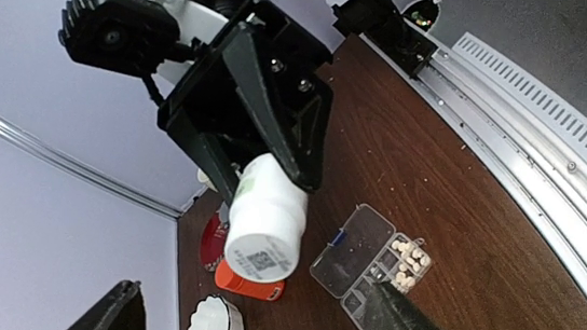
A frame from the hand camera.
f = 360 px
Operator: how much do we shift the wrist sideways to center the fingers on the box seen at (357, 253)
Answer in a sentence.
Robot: The left/right gap between the gripper fingers and the box seen at (357, 253) measures 14.0 centimeters to the right.
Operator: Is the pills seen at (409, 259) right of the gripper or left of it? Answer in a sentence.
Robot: Relative to the end effector, the pills seen at (409, 259) falls on the right.
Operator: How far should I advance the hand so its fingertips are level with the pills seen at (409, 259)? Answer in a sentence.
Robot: The forward offset of the pills seen at (409, 259) from the gripper's fingertips along the gripper's pointing direction is 23.0 centimeters.
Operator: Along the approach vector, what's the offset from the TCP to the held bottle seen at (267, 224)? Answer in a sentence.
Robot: Only counting the approach direction, the held bottle seen at (267, 224) is forward of the fingertip plane by 2.9 centimeters.
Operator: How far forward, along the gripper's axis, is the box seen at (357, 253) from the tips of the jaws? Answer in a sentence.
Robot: For the fingertips to be even with the box seen at (357, 253), the arm must advance 27.9 centimeters.
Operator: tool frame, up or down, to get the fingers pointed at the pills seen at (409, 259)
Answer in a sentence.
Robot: To aim directly at the pills seen at (409, 259), the end effector must shift, in its own frame, down.
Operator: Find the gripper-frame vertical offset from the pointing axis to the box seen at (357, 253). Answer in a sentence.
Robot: The TCP, moving up or down in the tool frame to center on the box seen at (357, 253), needs to go 27.5 centimeters down.
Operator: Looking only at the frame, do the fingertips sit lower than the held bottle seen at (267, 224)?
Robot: Yes.
